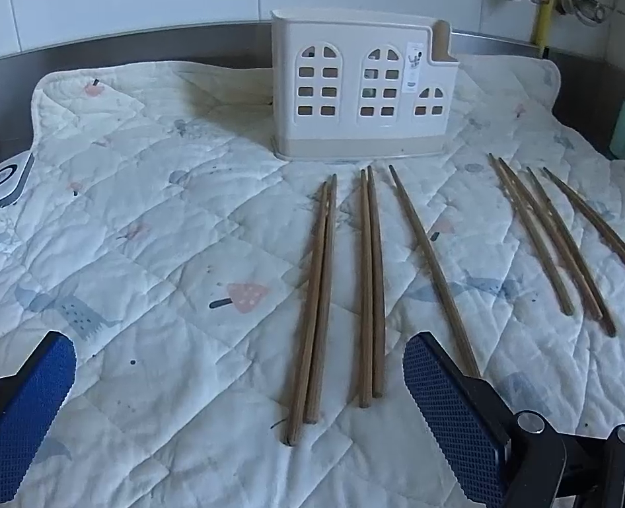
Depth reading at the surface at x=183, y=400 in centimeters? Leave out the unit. 20.4
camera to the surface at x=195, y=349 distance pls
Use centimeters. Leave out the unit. 23.0
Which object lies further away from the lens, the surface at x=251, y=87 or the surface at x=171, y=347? surface at x=251, y=87
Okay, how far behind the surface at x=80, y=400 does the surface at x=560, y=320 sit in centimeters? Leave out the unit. 7.1
